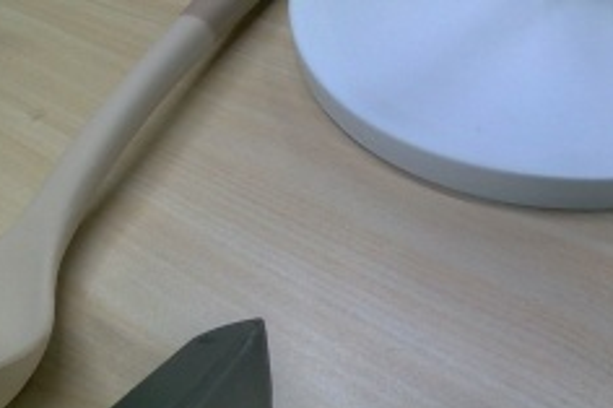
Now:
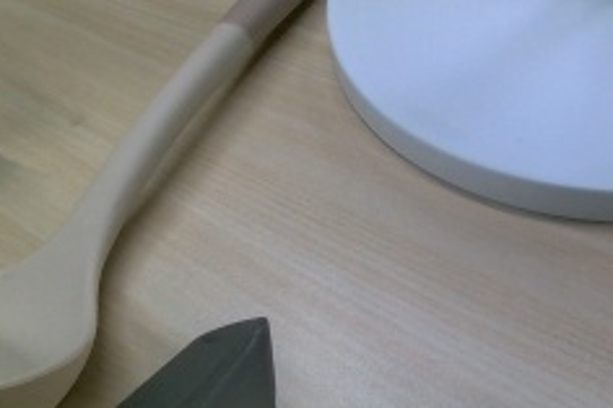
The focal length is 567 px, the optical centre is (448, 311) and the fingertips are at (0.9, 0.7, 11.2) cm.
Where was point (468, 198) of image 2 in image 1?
[428, 188]
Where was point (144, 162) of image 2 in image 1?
[102, 157]
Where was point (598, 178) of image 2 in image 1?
[555, 165]
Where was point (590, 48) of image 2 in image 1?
[552, 42]
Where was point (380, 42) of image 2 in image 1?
[342, 35]
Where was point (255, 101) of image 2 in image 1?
[217, 94]
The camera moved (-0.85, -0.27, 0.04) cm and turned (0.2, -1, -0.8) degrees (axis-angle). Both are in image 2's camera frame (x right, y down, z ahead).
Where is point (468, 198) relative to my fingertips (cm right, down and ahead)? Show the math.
Match in image 1: (428, 188)
Lens distortion: small
Without the rotation = (428, 188) rotated by (-0.2, 1, 0.8) degrees = (440, 190)
Disparity in x = 440 − 468 = -28 px
Pixels from centre = 440 − 448 = -8 px
Depth = (focal length × move right − pixels from centre × move ahead) / disparity = (567 × (-0.85) − (-8) × 0.04) / (-28) = (-481.95 − (-0.32)) / (-28) = -481.63 / (-28) = 17.2 cm
Right of the camera = (x − centre x) × depth / focal length = (468 − 448) × 17.2 / 567 = 0.6 cm
Down from the camera = (y − centre y) × depth / focal length = (198 − 311) × 17.2 / 567 = -3.4 cm
Offset = (right, down, depth) − fingertips = (0.6, -3.4, 17.2) − (0.9, 0.7, 11.2) = (-0.3, -4.1, 6.0) cm
Between the fingers? no
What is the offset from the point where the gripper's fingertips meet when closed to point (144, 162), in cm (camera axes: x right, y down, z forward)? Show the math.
Match in image 1: (102, 157)
Lens distortion: small
Without the rotation = (102, 157) rotated by (-0.2, 1, 0.8) degrees = (118, 156)
Disparity in x = 118 − 144 = -26 px
Pixels from centre = 118 − 448 = -330 px
Depth = (focal length × move right − pixels from centre × move ahead) / disparity = (567 × (-0.85) − (-330) × 0.04) / (-26) = (-481.95 − (-13.2)) / (-26) = -468.75 / (-26) = 18.0 cm
Right of the camera = (x − centre x) × depth / focal length = (144 − 448) × 18.0 / 567 = -9.7 cm
Down from the camera = (y − centre y) × depth / focal length = (162 − 311) × 18.0 / 567 = -4.7 cm
Offset = (right, down, depth) − fingertips = (-9.7, -4.7, 18.0) − (0.9, 0.7, 11.2) = (-10.6, -5.4, 6.8) cm
Between the fingers? no
